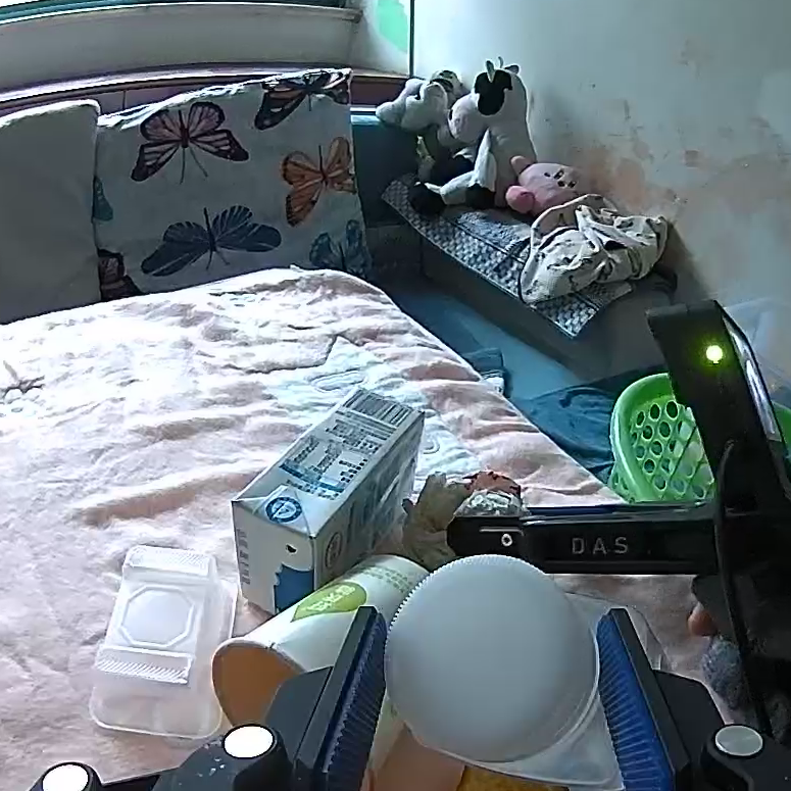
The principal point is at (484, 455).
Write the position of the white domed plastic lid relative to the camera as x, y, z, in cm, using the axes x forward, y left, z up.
10.7, -0.1, -3.3
